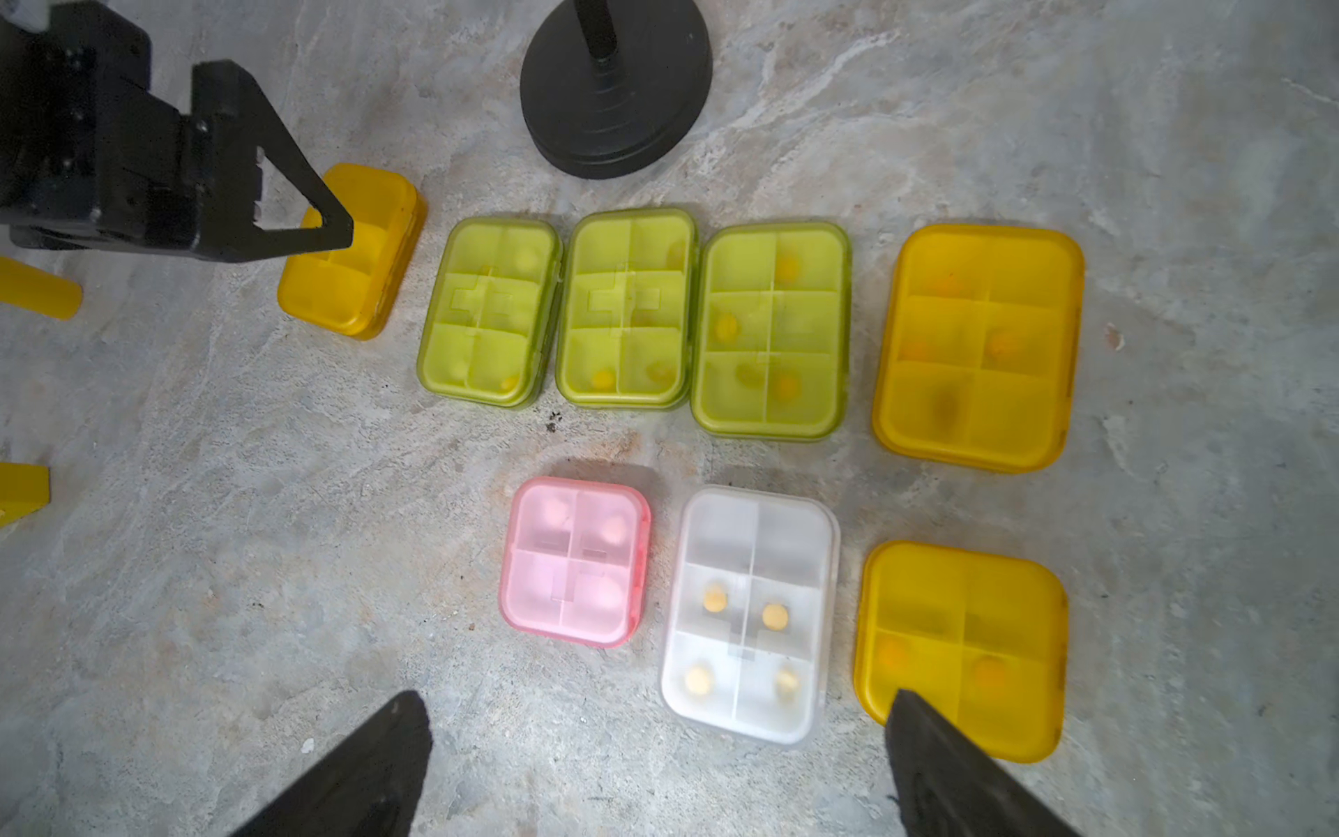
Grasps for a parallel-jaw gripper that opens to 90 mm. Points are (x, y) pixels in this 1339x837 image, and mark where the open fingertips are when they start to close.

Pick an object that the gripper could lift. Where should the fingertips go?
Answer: [[575, 651], [585, 470]]

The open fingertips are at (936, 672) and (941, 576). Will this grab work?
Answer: No

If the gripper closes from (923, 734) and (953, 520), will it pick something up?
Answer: Yes

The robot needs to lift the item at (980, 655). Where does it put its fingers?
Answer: [[938, 748], [939, 519]]

